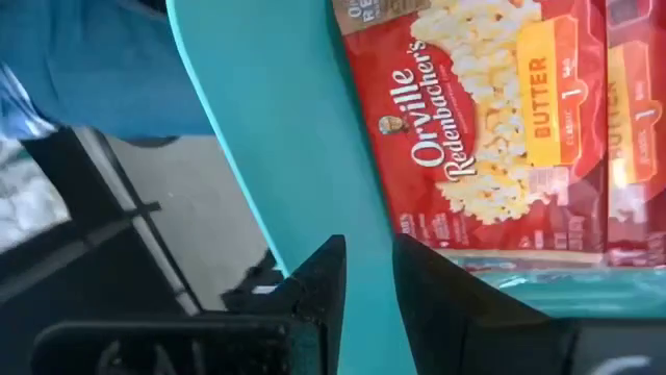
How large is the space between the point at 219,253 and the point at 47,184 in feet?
2.41

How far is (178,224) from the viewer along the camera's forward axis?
1.63 m

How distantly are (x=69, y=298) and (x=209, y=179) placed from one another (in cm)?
77.2

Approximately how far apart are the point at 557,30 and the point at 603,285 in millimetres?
113

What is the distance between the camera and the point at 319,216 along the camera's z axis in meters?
0.15

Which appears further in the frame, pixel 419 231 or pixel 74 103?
pixel 74 103

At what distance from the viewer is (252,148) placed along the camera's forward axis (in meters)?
0.13

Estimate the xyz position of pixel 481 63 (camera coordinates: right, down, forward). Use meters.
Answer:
(0.058, -0.050, 0.132)

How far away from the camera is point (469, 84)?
0.449ft

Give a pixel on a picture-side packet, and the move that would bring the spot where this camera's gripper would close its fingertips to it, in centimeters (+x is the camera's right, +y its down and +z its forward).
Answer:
[489,124], offset (5.4, -4.5, 3.0)

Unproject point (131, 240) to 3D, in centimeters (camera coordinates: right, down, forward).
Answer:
(-97.6, 24.4, 162.0)

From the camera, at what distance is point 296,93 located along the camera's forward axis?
14.2 cm

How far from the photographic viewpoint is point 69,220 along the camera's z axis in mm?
1404

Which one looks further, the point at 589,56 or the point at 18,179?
the point at 18,179

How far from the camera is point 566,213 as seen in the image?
0.14 m

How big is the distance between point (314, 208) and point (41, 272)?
1.67 m

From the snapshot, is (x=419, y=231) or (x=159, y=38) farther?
(x=159, y=38)

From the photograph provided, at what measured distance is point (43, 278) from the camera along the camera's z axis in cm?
132.6
